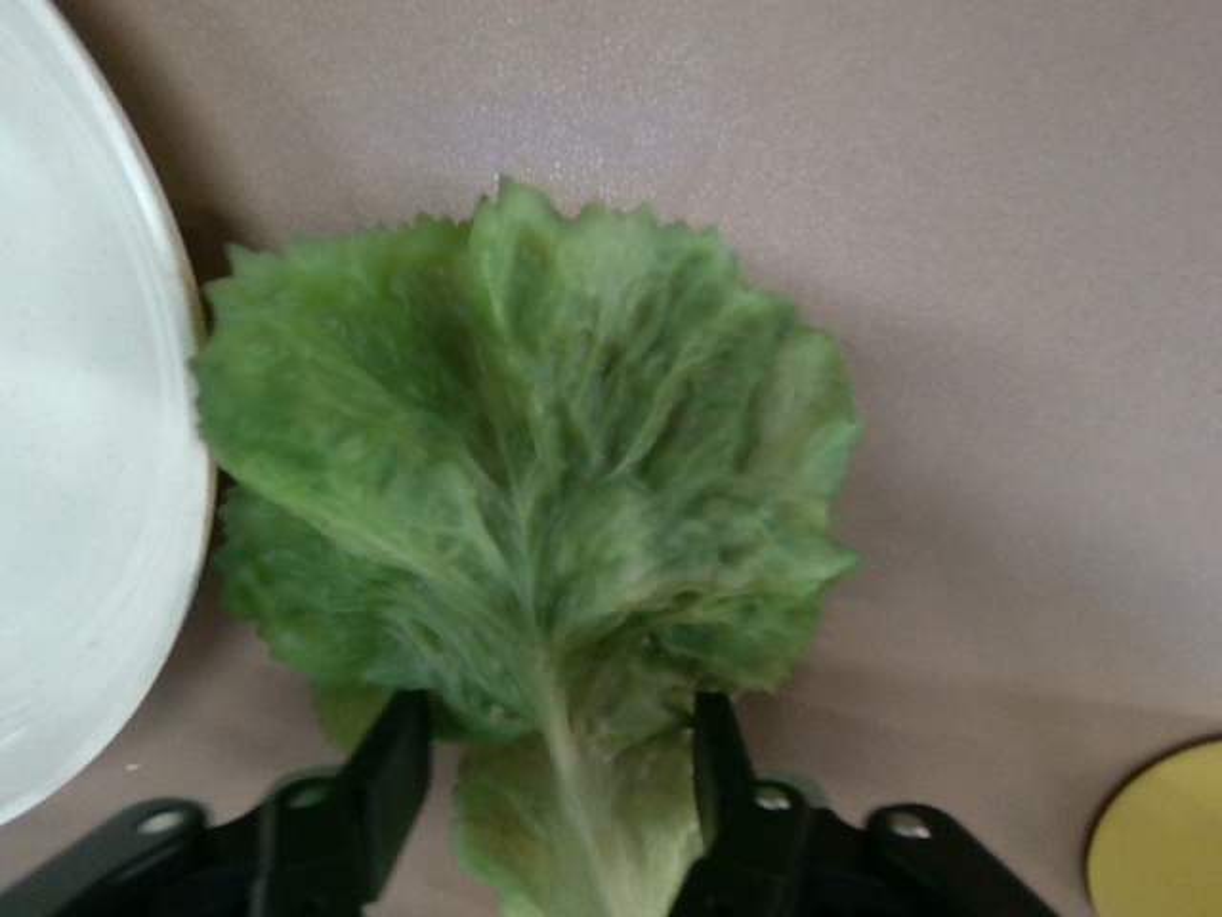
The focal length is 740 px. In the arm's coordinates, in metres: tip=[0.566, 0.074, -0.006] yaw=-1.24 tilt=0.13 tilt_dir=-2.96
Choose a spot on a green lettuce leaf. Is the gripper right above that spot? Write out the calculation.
Green lettuce leaf: pixel (514, 495)
Going straight down, the gripper lands at: (566, 730)
Gap right in the image ≈ -0.004 m
Gap up in the image ≈ 0.063 m
Image right, in the arm's axes = (cos(yaw), sin(yaw)) = (cos(-1.24), sin(-1.24)) = (0.325, -0.946)
Image up, in the arm's axes = (-sin(yaw), cos(yaw)) = (0.946, 0.325)
Move = gap right · image right + gap up · image up = -0.004 · (0.325, -0.946) + 0.063 · (0.946, 0.325) = (0.058, 0.024) m
Goal = tip + move = (0.566, 0.074) + (0.058, 0.024) = (0.624, 0.098) m
Length of the move = √(0.058² + 0.024²) = 0.063 m
Lined up (within 0.02 m)? 0.063 ≥ 0.02, so no
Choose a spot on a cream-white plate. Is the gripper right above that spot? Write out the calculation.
Cream-white plate: pixel (77, 480)
Going straight down, the gripper lands at: (566, 730)
Gap right in the image ≈ -0.092 m
Gap up in the image ≈ 0.060 m
Image right, in the arm's axes = (cos(yaw), sin(yaw)) = (cos(-1.24), sin(-1.24)) = (0.325, -0.946)
Image up, in the arm's axes = (-sin(yaw), cos(yaw)) = (0.946, 0.325)
Move = gap right · image right + gap up · image up = -0.092 · (0.325, -0.946) + 0.060 · (0.946, 0.325) = (0.027, 0.107) m
Goal = tip + move = (0.566, 0.074) + (0.027, 0.107) = (0.593, 0.181) m
Length of the move = √(0.027² + 0.107²) = 0.110 m
Lined up (within 0.02 m)? 0.110 ≥ 0.02, so no
